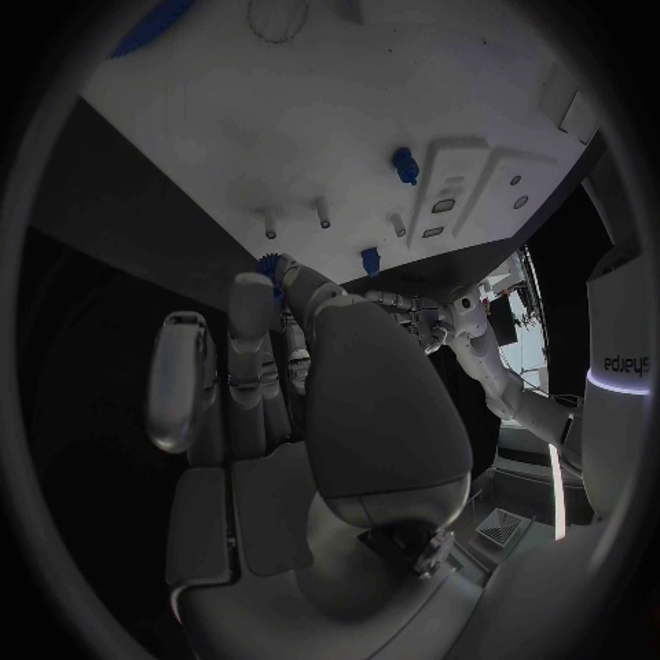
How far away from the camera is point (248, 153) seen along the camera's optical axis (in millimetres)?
80

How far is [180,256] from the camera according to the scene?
13.2 centimetres

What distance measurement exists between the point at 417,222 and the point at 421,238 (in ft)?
0.102

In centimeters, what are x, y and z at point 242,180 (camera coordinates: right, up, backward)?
(-5.2, 7.4, -9.4)

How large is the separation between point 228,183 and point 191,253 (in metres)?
0.076

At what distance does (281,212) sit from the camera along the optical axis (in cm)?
12.8

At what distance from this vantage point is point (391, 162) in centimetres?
10.5

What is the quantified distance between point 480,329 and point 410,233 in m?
0.246

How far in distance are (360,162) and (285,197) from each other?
56 mm

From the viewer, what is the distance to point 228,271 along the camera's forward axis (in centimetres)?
17.8

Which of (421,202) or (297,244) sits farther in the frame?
(297,244)

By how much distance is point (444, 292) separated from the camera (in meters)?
0.443

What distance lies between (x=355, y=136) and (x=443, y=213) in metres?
0.116

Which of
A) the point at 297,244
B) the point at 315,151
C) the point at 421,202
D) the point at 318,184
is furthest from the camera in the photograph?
the point at 297,244

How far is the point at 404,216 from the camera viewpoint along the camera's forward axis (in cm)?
15.7

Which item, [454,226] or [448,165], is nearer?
[448,165]

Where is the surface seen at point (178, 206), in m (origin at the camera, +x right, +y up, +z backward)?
(-0.102, 0.068, -0.092)

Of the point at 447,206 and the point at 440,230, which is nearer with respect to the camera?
the point at 447,206

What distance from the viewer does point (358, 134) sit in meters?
0.085

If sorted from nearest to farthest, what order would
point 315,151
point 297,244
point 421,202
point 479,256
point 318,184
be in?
1. point 315,151
2. point 318,184
3. point 421,202
4. point 297,244
5. point 479,256

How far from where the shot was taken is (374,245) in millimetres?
196

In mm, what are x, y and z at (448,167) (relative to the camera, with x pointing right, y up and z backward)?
(92, 97, -99)
